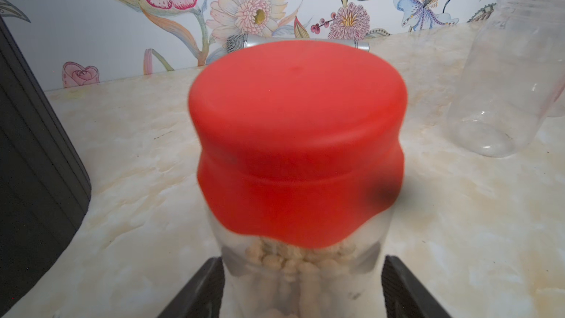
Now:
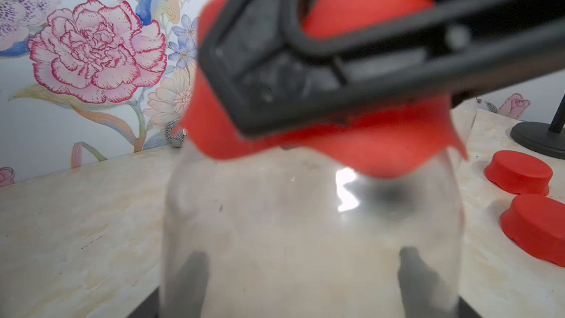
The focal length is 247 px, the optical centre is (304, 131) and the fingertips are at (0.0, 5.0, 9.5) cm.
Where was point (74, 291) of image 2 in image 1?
[149, 171]
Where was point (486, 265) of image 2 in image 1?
out of view
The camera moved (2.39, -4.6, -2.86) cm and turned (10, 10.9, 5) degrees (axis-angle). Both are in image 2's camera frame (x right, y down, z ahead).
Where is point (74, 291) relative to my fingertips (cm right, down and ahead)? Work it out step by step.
In image 1: (149, 171)
Lens distortion: small, but non-square pixels can throw off triangulation
Depth ≈ 21.4 cm
Right of the camera ≈ -20.0 cm
Down from the camera ≈ 13.1 cm
Offset = (right, down, depth) - fingertips = (-20.0, 13.1, 21.4) - (0.0, 5.0, 9.5) = (-20.0, 8.1, 11.9) cm
Between the fingers? no
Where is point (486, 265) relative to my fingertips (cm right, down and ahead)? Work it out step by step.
In image 1: out of view, so can't triangulate
Depth ≈ 24.1 cm
Right of the camera ≈ 17.9 cm
Down from the camera ≈ 12.3 cm
Offset = (right, down, depth) - fingertips = (17.9, 12.3, 24.1) - (0.0, 5.0, 9.5) = (17.9, 7.3, 14.6) cm
Between the fingers? no
